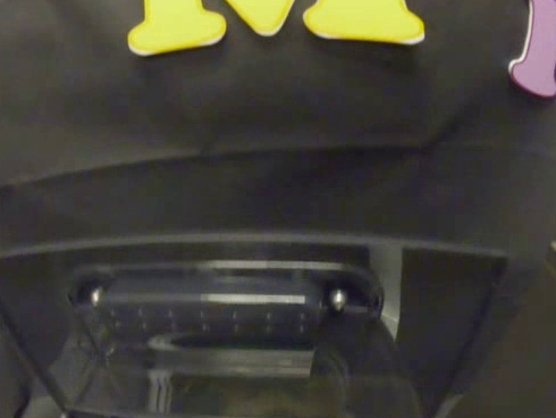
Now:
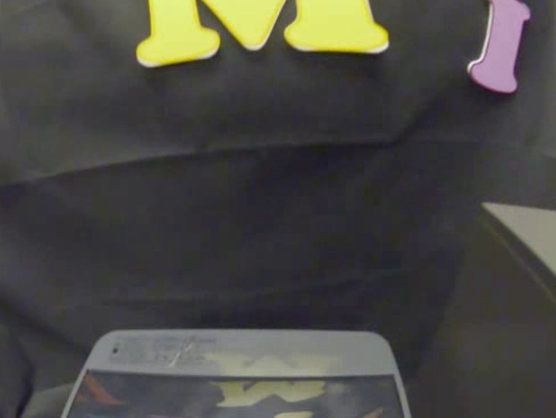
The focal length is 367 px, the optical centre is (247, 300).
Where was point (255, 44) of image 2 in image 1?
[269, 29]
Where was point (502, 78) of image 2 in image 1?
[543, 81]
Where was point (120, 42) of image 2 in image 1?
[111, 30]
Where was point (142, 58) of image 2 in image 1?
[134, 46]
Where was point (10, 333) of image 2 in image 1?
[4, 342]
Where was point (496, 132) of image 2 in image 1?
[535, 140]
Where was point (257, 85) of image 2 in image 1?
[270, 78]
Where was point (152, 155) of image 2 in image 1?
[150, 156]
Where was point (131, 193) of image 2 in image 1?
[126, 199]
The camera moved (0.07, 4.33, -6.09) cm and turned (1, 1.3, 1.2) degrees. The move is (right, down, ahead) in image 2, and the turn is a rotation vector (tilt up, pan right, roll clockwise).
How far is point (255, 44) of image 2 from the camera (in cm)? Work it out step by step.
Match in image 1: (269, 29)
Lens distortion: too large to triangulate
Depth by eye ≈ 37.5 cm
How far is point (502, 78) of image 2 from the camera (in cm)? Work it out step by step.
Match in image 1: (543, 81)
Lens distortion: too large to triangulate
Depth by eye ≈ 38.1 cm
